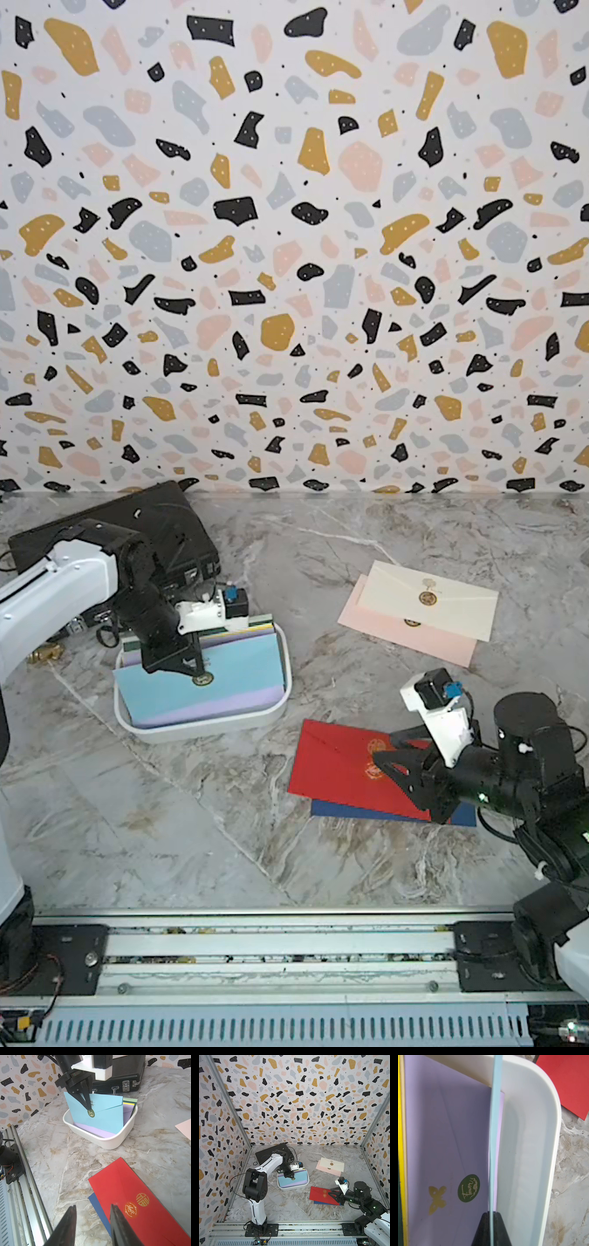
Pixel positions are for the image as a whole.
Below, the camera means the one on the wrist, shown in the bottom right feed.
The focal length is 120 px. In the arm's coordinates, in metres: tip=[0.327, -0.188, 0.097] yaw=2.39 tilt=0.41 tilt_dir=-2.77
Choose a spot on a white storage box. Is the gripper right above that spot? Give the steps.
White storage box: pixel (536, 1131)
Where the gripper would land: (481, 1180)
Error right in the picture ≈ 0.062 m
Error up in the picture ≈ 0.066 m
Picture right, in the arm's axes = (cos(yaw), sin(yaw)) = (cos(2.39), sin(2.39)) = (-0.731, 0.683)
Picture up, in the arm's axes = (-sin(yaw), cos(yaw)) = (-0.683, -0.731)
Move = error right × picture right + error up × picture up = 0.062 × (-0.731, 0.683) + 0.066 × (-0.683, -0.731) = (-0.090, -0.006) m
New position = tip + move = (0.327, -0.188) + (-0.090, -0.006) = (0.237, -0.194) m
Length of the move = √((-0.090)² + (-0.006)²) = 0.090 m
Lined up (within 0.02 m)? 0.090 ≥ 0.02, so no
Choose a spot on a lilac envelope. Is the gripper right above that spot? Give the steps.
Lilac envelope: pixel (448, 1131)
Where the gripper would land: (481, 1180)
Error right in the picture ≈ -0.033 m
Error up in the picture ≈ 0.065 m
Picture right, in the arm's axes = (cos(yaw), sin(yaw)) = (cos(2.39), sin(2.39)) = (-0.731, 0.683)
Picture up, in the arm's axes = (-sin(yaw), cos(yaw)) = (-0.683, -0.731)
Move = error right × picture right + error up × picture up = -0.033 × (-0.731, 0.683) + 0.065 × (-0.683, -0.731) = (-0.020, -0.070) m
New position = tip + move = (0.327, -0.188) + (-0.020, -0.070) = (0.307, -0.258) m
Length of the move = √((-0.020)² + (-0.070)²) = 0.073 m
Lined up (within 0.02 m)? 0.073 ≥ 0.02, so no
